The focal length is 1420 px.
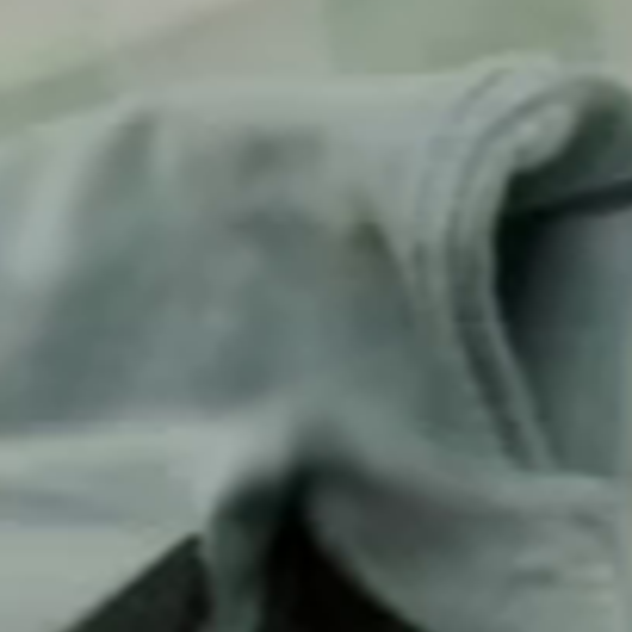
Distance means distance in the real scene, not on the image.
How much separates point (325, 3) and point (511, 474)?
0.248 feet

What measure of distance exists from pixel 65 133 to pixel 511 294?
77 millimetres

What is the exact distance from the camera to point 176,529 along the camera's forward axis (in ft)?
0.676

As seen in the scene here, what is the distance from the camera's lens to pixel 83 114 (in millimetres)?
229

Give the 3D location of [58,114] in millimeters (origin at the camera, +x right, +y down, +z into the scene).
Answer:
(-43, -33, 233)

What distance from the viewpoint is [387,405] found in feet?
0.610

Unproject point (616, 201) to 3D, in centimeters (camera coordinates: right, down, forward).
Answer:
(3.8, -1.5, 18.3)

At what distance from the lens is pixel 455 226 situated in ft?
0.578

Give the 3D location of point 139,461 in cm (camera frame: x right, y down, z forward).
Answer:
(-2.6, 2.1, 20.6)

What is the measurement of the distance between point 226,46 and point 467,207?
0.061m

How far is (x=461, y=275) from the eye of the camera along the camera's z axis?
0.179 meters

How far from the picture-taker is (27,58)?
0.235 meters

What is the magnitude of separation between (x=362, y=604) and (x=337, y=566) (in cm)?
1.9

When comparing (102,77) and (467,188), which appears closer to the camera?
(467,188)

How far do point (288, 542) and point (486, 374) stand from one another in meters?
0.034

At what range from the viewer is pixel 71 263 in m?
0.208

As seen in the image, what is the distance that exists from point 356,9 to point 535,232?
0.048 m

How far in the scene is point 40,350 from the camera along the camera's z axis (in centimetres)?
21.2

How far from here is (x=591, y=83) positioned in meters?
0.191

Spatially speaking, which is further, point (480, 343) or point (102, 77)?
point (102, 77)
